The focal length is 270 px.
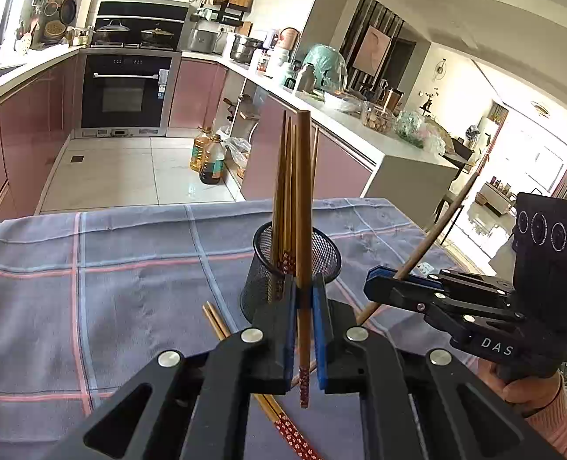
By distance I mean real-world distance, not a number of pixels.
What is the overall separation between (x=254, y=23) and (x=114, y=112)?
1.527 metres

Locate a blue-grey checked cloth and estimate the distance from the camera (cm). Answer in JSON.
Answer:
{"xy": [81, 281], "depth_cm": 23.8}

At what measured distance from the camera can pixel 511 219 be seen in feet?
11.596

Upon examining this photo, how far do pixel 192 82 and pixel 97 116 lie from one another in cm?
88.5

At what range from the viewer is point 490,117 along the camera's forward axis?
4.891 metres

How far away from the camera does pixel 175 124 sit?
2155mm

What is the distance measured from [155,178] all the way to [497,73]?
5.760 meters

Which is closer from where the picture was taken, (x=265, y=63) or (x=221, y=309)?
(x=221, y=309)

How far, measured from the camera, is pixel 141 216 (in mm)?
336

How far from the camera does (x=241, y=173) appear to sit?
166.3cm

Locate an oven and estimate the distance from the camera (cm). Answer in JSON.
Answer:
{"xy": [125, 93], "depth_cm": 173.0}

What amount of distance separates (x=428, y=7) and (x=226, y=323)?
3936 millimetres

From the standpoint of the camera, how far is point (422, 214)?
3.593 feet

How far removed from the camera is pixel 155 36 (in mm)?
1619

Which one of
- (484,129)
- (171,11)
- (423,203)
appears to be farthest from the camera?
(484,129)

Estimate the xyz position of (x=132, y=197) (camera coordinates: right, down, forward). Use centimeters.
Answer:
(-93.4, -18.3, 146.5)

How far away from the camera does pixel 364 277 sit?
1.294 feet

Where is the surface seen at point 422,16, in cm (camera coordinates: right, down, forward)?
(197.0, -307.0, 258.0)

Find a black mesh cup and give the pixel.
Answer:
(326, 256)

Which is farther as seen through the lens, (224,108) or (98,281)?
(224,108)
